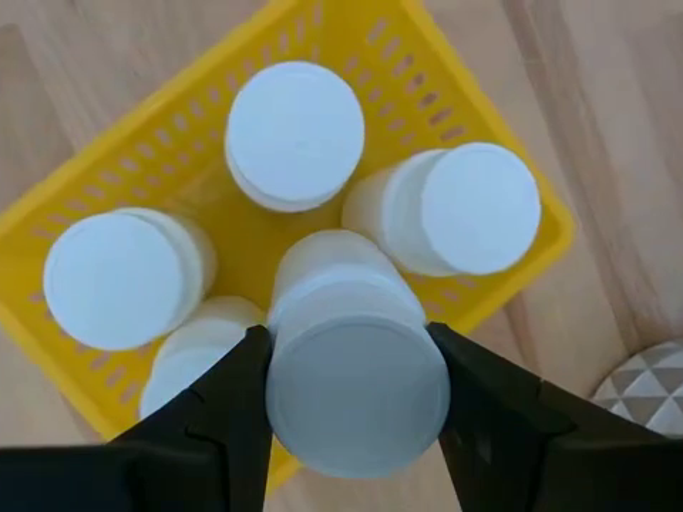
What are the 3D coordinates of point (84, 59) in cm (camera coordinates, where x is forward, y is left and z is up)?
(17.1, 10.0, 7.7)

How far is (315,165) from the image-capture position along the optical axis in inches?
4.56

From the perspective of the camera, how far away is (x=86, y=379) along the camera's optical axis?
128mm

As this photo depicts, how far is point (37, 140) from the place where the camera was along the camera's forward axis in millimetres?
170

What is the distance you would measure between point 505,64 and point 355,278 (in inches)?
5.74

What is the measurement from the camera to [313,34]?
15.1 centimetres

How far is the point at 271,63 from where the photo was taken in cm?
14.7

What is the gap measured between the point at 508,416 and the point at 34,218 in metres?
0.13

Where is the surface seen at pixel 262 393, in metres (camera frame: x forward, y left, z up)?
(0.082, 0.014, -0.025)

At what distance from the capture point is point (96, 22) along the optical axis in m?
0.17

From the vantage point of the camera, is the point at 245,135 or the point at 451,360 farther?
the point at 245,135

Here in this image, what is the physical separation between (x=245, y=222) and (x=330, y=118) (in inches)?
3.12

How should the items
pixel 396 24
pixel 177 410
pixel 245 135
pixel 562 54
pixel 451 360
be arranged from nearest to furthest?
pixel 177 410
pixel 451 360
pixel 245 135
pixel 396 24
pixel 562 54

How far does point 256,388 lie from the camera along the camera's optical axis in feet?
0.26

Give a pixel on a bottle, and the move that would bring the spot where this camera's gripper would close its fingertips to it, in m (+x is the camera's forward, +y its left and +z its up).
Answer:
[355,373], offset (-0.023, -0.002, -0.002)

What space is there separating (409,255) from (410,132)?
2.02 inches

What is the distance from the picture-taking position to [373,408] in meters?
0.09

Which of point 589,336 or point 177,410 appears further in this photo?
point 589,336
